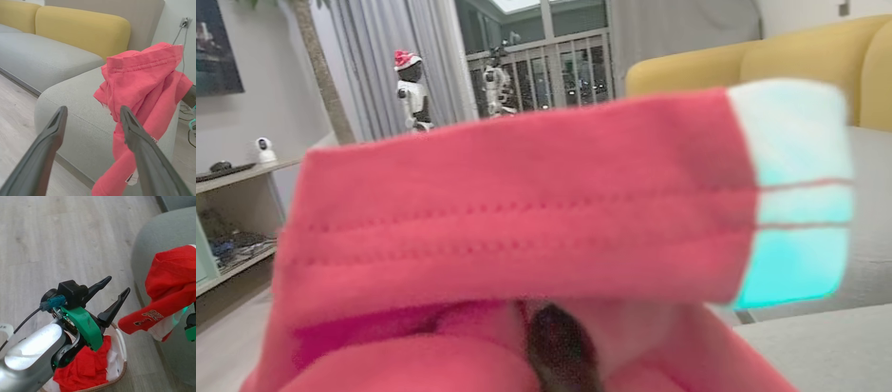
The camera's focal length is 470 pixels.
Input: In terms of distance from the camera, does the spot at (419,98) exceed the spot at (265,46)? (yes/no)
Output: yes
Input: Out of the spot at (329,90) and the spot at (400,113), which one is the farther away?
Output: the spot at (400,113)
Input: Estimate the true distance between the spot at (329,90) and the spot at (440,117). No need to be exact.
Output: 107 cm
Input: I wonder if the spot at (768,49) is further away from the camera than the spot at (440,117). (yes/no)
Output: no
Input: Along the viewing direction, how far away is the spot at (528,77)? No need to be exact.
Output: 405 cm
Input: Quick check: how far is the spot at (768,49) from the spot at (400,113)? No need to be exact.
Output: 255 cm
